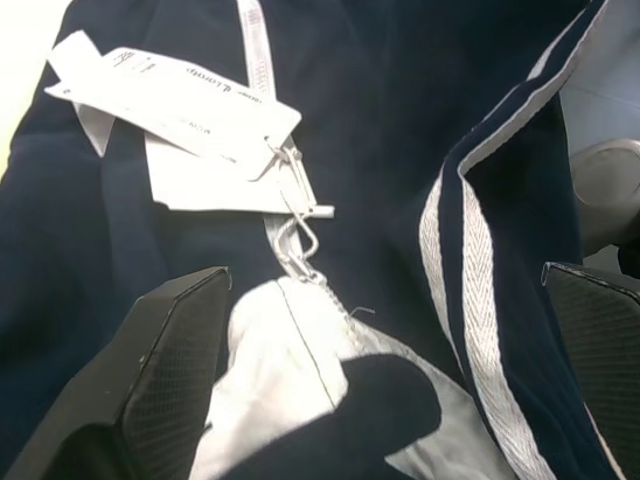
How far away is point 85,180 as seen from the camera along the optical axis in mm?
186

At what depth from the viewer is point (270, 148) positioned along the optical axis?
192 mm

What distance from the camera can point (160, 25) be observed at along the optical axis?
0.230 metres

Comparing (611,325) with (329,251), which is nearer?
(611,325)

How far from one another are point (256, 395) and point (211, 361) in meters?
0.047

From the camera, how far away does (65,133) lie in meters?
0.198

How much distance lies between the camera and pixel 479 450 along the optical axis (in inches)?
5.26

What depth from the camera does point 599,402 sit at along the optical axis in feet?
0.263

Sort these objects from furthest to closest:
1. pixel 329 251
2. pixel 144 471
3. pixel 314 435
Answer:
pixel 329 251
pixel 314 435
pixel 144 471

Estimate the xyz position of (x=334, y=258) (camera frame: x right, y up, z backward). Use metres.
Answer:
(0.006, -0.007, -0.175)

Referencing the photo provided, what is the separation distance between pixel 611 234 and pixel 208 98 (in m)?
0.367

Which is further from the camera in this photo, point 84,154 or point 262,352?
point 84,154

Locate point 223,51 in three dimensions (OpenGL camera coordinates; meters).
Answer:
(-0.045, 0.089, -0.219)

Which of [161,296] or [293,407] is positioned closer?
[161,296]

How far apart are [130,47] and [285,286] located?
0.154m

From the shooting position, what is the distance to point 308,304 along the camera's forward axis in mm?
148

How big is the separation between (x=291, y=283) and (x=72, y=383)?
9.5 centimetres

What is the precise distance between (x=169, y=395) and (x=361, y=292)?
0.103 metres

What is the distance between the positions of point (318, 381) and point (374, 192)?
87mm

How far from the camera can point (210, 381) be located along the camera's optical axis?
90 millimetres

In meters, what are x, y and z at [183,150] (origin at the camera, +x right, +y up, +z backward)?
(-0.056, 0.037, -0.191)

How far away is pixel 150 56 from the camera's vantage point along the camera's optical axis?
214 mm

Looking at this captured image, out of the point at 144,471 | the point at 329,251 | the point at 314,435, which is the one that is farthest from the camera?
the point at 329,251
